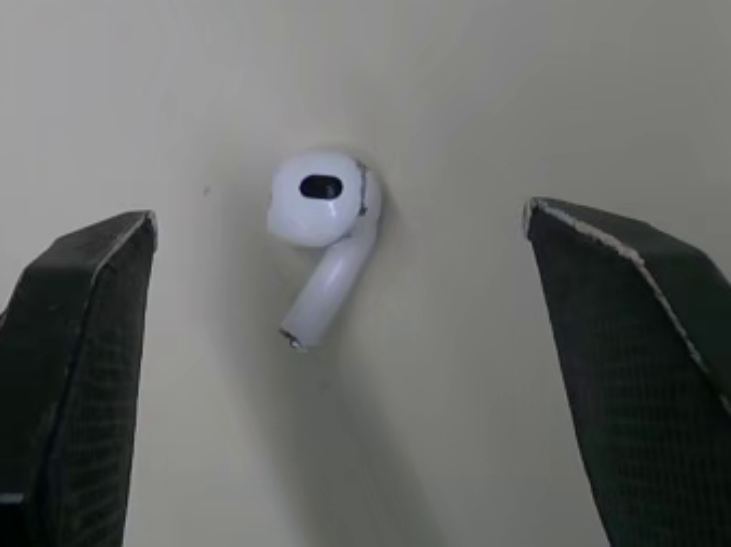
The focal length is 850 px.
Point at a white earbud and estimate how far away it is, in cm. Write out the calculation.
Location: (327, 195)
Edges: (325, 152), (325, 331)
Size in the image = 331 - 152 = 179 px
Physical size: about 2.9 cm
Depth = focal length * physical size / size in the image = 850 * 2.9 / 179 = 13.8 cm
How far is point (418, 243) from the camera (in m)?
0.138
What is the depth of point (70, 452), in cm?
6.6
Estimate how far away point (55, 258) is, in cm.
7.8
